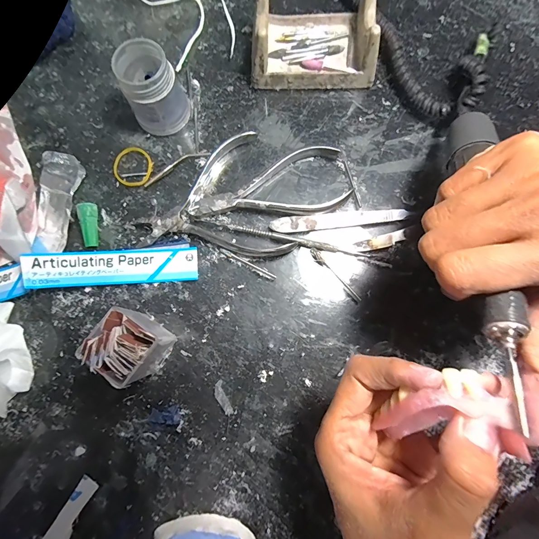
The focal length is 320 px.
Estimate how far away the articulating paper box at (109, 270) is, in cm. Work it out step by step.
Opposite edges: (21, 272), (197, 263)
Physical size ≈ 12.7 cm
Size in pixels = √((197 − 21)² + (272 − 263)²) = 176 px
Distance = focal length × physical size ÷ size in pixels = 320 × 12.7 ÷ 176 = 23.1 cm
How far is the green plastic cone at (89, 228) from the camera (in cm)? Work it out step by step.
Opposite edges: (86, 202), (91, 248)
Physical size ≈ 3.5 cm
Size in pixels = √((91 − 86)² + (248 − 202)²) = 46 px
Distance = focal length × physical size ÷ size in pixels = 320 × 3.5 ÷ 46 = 24.3 cm
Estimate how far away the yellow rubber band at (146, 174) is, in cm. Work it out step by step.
Opposite edges: (112, 167), (153, 167)
Physical size ≈ 3.3 cm
Size in pixels = 153 − 112 = 41 px
Distance = focal length × physical size ÷ size in pixels = 320 × 3.3 ÷ 41 = 25.8 cm
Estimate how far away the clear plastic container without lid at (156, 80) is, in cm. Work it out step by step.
Opposite edges: (126, 40), (176, 133)
Physical size ≈ 7.9 cm
Size in pixels = √((176 − 126)² + (133 − 40)²) = 106 px
Distance = focal length × physical size ÷ size in pixels = 320 × 7.9 ÷ 106 = 23.8 cm
